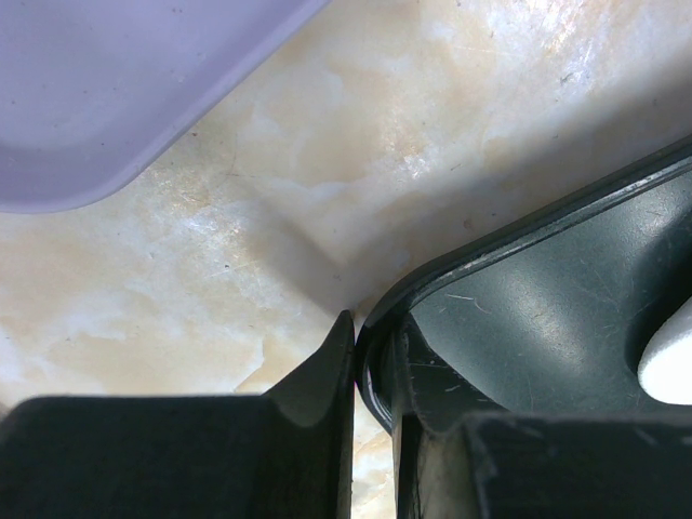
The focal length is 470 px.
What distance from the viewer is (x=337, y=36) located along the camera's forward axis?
0.11 metres

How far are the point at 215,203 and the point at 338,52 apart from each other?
0.05m

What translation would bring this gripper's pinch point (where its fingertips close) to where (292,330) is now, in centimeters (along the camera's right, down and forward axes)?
(-2.7, 0.4, 0.4)

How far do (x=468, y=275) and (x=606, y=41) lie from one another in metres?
0.07

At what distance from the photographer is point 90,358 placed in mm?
151

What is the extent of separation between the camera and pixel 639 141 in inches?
5.01

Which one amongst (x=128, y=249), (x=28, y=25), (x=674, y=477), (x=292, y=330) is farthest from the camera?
(x=292, y=330)

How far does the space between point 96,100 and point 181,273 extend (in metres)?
0.05

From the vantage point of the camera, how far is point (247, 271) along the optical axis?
13.9cm

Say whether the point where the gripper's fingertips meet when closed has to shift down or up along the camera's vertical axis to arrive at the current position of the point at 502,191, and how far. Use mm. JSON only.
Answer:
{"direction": "up", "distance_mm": 39}

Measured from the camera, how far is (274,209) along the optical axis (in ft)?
0.42

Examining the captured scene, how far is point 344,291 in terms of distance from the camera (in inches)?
5.75

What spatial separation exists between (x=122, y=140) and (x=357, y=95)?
0.06 metres

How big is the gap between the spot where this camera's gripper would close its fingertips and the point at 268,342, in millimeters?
36

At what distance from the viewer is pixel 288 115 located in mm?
114

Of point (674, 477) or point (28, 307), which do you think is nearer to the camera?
point (674, 477)

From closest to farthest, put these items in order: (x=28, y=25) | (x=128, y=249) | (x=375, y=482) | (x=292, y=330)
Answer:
(x=28, y=25) → (x=128, y=249) → (x=292, y=330) → (x=375, y=482)

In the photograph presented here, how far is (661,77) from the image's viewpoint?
118mm

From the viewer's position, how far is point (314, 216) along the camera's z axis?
0.429 feet

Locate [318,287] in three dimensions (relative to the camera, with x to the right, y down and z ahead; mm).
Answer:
(-8, 8, 144)

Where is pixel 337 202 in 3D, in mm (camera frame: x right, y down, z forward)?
(-2, -16, 129)

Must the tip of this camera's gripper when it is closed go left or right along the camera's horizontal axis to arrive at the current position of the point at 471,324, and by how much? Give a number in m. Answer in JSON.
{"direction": "right", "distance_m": 0.033}

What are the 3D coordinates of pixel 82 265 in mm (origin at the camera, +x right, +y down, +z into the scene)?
(-72, 2, 132)

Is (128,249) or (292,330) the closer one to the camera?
(128,249)

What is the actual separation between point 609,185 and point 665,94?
0.090 ft

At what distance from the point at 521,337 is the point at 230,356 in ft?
0.33

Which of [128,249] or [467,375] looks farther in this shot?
[467,375]
